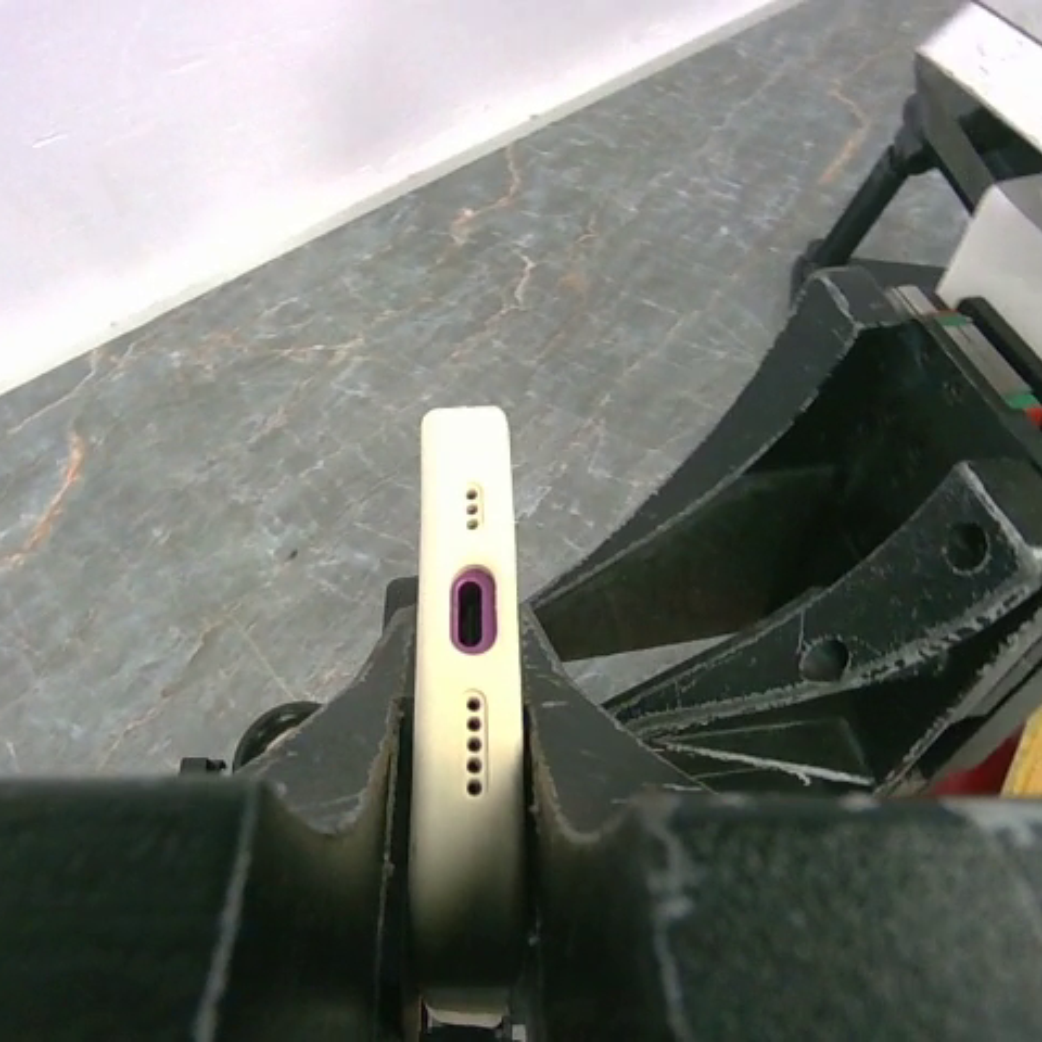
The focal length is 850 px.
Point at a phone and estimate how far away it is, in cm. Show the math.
Pixel: (469, 710)
Opposite edges: (413, 715), (522, 715)
Size in the image = 522 - 413 = 109 px
True size: about 1.2 cm
Depth = focal length * true size / size in the image = 850 * 1.2 / 109 = 9.4 cm
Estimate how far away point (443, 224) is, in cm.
54.2
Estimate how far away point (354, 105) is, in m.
0.54
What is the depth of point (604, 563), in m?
0.19
